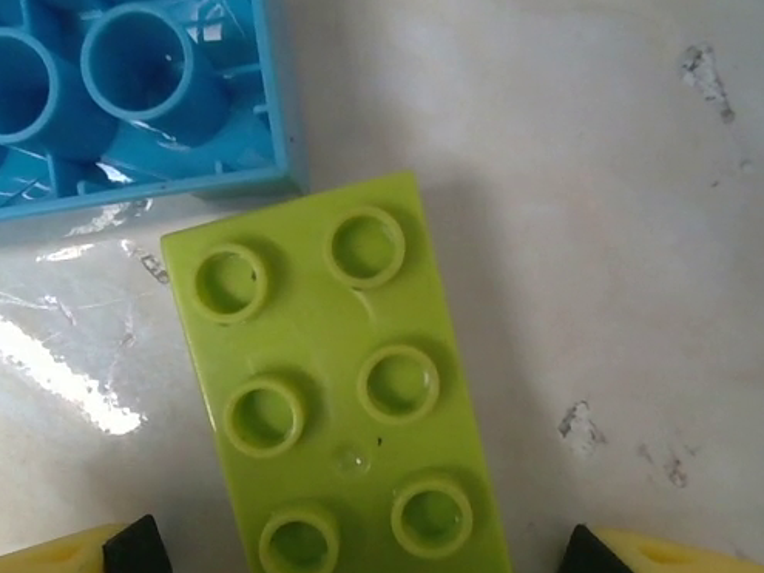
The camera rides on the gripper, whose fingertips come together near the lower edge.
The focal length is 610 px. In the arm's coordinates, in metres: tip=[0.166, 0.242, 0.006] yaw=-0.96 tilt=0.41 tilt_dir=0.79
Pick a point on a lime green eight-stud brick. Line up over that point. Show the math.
Lime green eight-stud brick: at (351, 442)
Where the gripper would land: (362, 554)
Error right in the picture ~ 0.000 m
Error up in the picture ~ 0.021 m
Picture right, in the arm's axes = (cos(yaw), sin(yaw)) = (cos(-0.96), sin(-0.96)) = (0.574, -0.819)
Picture up, in the arm's axes = (-sin(yaw), cos(yaw)) = (0.819, 0.574)
Move = error right * picture right + error up * picture up = 0.000 * (0.574, -0.819) + 0.021 * (0.819, 0.574) = (0.017, 0.012) m
New position = tip + move = (0.166, 0.242) + (0.017, 0.012) = (0.183, 0.254) m
Length of the move = sqrt(0.017**2 + 0.012**2) = 0.021 m
Lined up before the move (within 0.02 m)? 0.021 >= 0.02, so no
